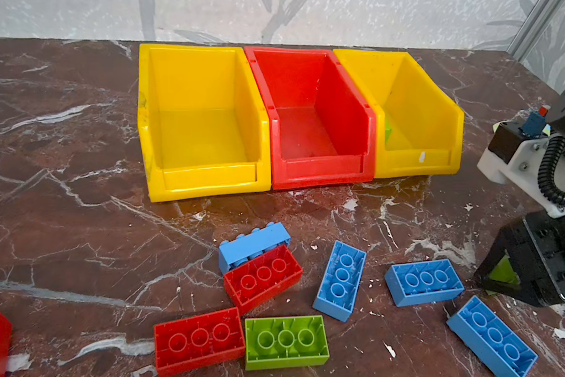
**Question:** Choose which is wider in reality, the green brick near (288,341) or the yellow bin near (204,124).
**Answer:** yellow bin

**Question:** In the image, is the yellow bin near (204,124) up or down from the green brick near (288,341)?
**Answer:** up

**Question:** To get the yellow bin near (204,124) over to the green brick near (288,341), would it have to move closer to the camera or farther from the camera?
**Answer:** closer

